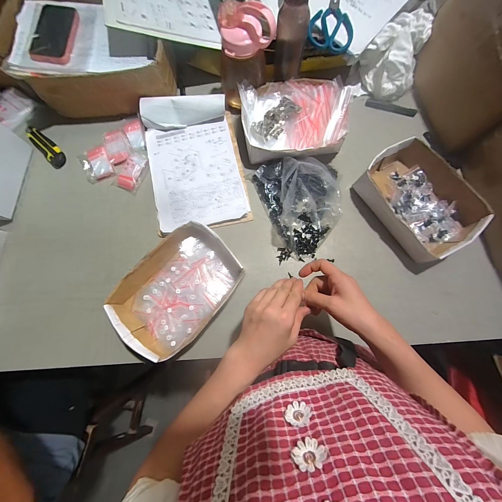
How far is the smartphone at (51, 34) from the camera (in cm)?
48.9
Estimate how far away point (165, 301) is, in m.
0.427
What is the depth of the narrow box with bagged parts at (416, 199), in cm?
51.1
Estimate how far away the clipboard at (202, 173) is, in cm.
53.5
